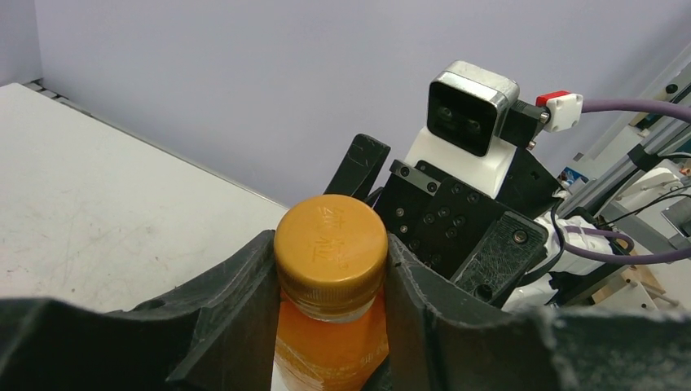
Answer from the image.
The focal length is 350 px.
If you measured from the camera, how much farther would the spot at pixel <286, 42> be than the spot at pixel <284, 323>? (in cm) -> 45.5 centimeters
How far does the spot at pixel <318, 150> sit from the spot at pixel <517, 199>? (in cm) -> 49.0 centimeters
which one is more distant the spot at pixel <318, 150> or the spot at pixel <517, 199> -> the spot at pixel <318, 150>
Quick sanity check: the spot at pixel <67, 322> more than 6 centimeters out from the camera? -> no
